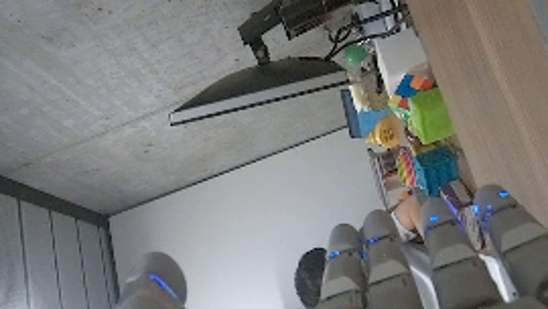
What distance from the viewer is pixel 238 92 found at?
3.107 feet

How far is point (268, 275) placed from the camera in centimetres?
229.2

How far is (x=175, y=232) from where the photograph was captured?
8.166 ft

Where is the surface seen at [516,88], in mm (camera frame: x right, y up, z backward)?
(184, 44, -351)

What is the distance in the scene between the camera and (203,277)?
7.760 feet

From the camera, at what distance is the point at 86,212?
2.457 m

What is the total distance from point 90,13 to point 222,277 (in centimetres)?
140.9

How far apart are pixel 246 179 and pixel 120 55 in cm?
111.0

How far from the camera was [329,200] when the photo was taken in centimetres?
236.5

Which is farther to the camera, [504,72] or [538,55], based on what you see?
[504,72]

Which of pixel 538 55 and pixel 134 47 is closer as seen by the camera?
pixel 538 55

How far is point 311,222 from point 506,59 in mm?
2027

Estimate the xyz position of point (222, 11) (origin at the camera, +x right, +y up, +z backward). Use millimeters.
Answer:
(-165, 408, -1500)

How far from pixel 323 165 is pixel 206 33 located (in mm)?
1087

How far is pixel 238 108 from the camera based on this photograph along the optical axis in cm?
93.5

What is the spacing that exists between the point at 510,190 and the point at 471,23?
14.1 cm

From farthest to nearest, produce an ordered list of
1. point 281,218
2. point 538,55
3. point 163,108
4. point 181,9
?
point 281,218
point 163,108
point 181,9
point 538,55

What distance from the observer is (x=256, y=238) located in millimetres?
2373

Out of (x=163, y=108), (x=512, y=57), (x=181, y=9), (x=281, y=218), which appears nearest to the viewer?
(x=512, y=57)

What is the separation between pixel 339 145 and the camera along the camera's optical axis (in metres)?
2.455

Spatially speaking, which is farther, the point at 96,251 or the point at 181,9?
the point at 96,251

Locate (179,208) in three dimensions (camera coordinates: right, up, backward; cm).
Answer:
(-53.5, -29.1, -253.4)

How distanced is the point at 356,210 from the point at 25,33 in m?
1.612
